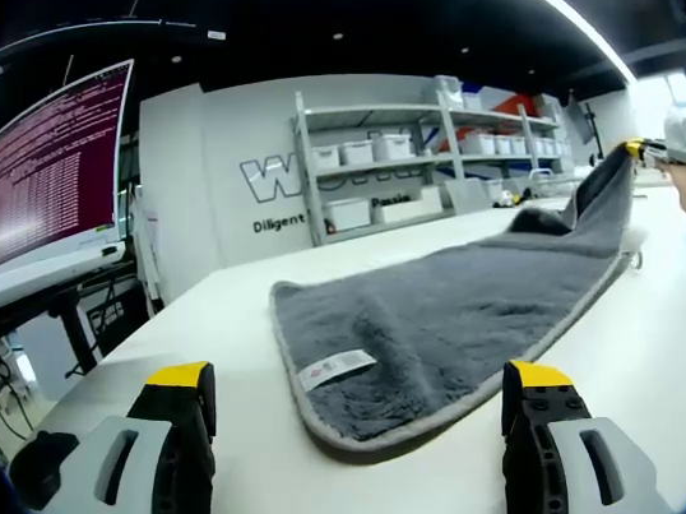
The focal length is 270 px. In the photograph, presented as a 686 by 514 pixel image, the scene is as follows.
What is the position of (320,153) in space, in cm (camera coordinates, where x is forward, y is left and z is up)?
(231.0, 20.8, 92.8)

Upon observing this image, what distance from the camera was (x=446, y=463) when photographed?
85 mm

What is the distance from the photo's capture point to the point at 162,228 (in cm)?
219.0

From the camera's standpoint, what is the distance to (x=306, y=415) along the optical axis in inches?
5.24

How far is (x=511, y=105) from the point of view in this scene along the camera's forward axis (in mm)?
3497

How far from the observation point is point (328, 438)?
114mm

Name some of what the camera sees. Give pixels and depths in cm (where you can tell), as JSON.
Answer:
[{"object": "white desk", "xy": [658, 338]}, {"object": "small white label", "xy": [338, 370], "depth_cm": 17.4}]

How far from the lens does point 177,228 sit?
2.25 m

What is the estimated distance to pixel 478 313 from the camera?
214mm

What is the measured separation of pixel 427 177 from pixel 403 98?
109.8 cm

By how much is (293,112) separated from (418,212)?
1752mm

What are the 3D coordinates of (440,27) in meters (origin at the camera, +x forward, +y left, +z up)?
(1.931, -0.993, 2.415)

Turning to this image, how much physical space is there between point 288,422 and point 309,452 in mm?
29

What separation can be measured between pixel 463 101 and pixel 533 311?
10.761ft

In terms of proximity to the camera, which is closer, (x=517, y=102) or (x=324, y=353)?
(x=324, y=353)

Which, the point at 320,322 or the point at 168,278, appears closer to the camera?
the point at 320,322

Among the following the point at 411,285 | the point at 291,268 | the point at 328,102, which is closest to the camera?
the point at 411,285

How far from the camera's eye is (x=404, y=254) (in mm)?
566
